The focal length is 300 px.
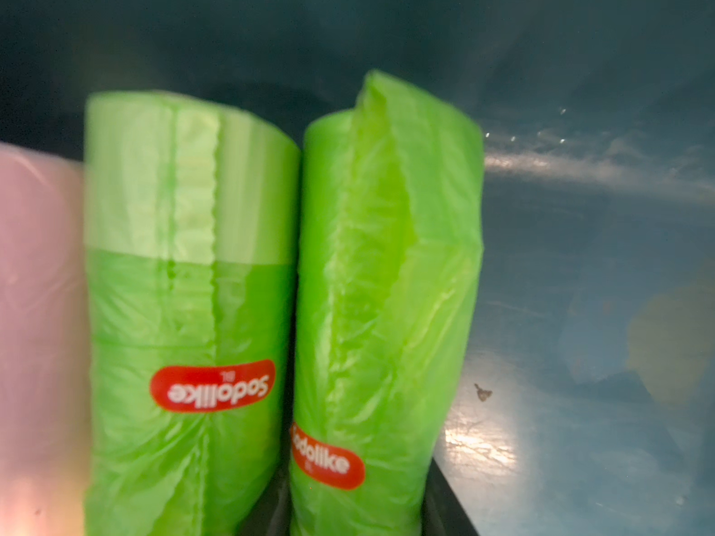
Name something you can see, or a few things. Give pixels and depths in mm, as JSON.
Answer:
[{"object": "pink roll", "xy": [0, 303], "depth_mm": 63}]

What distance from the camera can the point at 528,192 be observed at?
97 mm

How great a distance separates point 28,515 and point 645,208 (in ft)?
0.603

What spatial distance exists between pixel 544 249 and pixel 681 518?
0.113m

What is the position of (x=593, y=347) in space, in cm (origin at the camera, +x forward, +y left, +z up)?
(10.6, -8.1, -2.6)

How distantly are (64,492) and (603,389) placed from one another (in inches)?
6.30

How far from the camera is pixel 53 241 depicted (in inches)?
2.59

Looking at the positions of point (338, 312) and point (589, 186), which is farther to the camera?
point (589, 186)

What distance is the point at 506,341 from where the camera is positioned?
10.4cm

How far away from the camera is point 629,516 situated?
0.113 meters

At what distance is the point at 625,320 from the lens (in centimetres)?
10.5

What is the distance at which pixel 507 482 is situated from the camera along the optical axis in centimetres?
10.9

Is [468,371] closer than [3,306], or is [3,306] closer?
[3,306]

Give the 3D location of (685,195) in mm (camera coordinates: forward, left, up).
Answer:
(98, -102, 21)

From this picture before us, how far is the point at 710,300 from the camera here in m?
0.105

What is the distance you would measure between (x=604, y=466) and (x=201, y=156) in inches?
6.16

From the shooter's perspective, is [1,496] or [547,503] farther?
[547,503]

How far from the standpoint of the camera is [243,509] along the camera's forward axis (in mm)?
65
